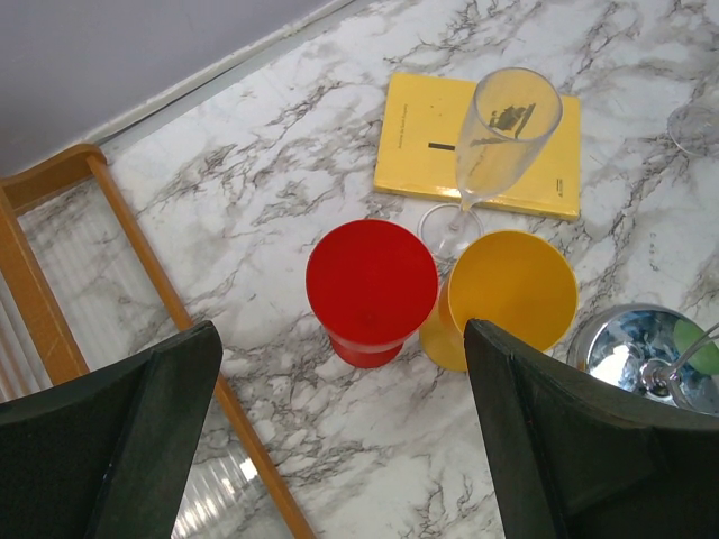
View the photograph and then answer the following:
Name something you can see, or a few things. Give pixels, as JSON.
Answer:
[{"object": "yellow glass", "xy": [511, 286]}, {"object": "red glass", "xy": [371, 281]}]

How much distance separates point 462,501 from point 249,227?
0.34 meters

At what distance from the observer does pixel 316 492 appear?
39.3cm

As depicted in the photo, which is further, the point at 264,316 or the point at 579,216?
the point at 579,216

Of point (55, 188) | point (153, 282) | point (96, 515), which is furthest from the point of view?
point (55, 188)

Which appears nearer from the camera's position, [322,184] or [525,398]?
[525,398]

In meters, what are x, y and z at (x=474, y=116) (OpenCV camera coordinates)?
(0.066, -0.095, 0.262)

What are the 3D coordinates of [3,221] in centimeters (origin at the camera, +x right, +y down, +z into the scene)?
(-24.2, -3.6, 29.3)

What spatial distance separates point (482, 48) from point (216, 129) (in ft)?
1.09

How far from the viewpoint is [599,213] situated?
1.544 feet

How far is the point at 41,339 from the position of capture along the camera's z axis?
27.1 centimetres

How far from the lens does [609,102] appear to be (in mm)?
510

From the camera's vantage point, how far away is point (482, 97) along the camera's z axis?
0.895 feet

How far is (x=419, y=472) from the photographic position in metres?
0.40

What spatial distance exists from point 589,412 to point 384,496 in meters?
0.36

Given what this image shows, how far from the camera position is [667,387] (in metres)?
0.39

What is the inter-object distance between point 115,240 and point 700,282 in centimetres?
61.0

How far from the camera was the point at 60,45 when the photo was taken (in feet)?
1.33
